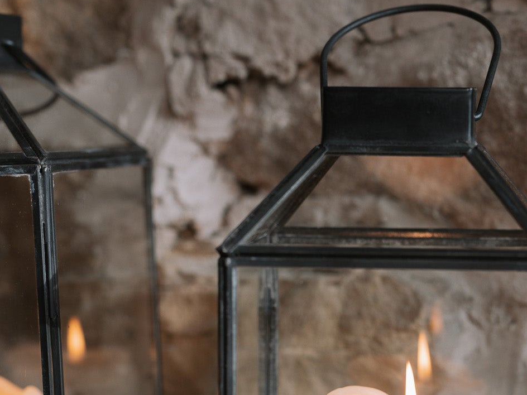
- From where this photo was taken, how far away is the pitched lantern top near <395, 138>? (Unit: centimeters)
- Maybe 62.6 centimeters.
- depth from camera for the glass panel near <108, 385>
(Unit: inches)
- Looks like 30.4 inches.
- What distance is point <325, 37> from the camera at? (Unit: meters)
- 0.753 meters.
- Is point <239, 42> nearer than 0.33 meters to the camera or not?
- no
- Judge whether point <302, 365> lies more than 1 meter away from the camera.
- no
